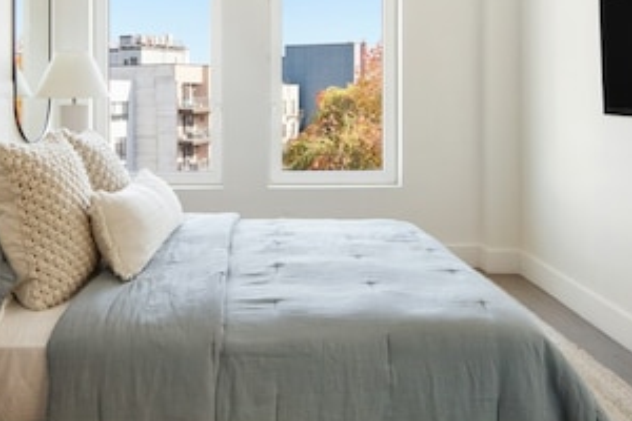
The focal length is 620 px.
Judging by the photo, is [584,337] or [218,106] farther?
[218,106]

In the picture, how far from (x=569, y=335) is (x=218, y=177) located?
7.41 feet

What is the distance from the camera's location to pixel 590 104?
3372mm

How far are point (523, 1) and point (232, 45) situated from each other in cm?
190

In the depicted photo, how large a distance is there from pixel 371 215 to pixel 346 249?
1811mm

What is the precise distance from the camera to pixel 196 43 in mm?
4049

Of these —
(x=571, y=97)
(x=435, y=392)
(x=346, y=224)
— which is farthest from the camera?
(x=571, y=97)

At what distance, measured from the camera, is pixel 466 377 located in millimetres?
1749

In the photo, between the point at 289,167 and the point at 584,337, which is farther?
the point at 289,167

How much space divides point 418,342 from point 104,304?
88cm

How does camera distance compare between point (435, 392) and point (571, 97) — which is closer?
point (435, 392)

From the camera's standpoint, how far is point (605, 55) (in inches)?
123

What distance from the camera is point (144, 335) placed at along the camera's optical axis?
5.47 ft

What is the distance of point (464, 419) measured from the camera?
1.75m

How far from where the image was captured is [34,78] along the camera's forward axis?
3.39 meters

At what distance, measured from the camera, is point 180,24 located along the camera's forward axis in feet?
13.2

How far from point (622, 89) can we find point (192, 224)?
2.11m

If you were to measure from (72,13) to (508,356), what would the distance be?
11.1ft

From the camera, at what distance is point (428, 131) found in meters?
4.20

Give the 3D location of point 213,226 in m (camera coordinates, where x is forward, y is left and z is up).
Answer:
(2.72, 0.46, -0.06)

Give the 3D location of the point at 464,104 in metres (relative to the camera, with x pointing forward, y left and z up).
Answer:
(4.20, -0.98, 0.73)

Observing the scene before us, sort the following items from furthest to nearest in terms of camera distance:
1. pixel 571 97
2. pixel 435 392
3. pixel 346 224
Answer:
1. pixel 571 97
2. pixel 346 224
3. pixel 435 392

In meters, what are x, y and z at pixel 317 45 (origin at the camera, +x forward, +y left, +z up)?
(4.15, 0.00, 1.14)
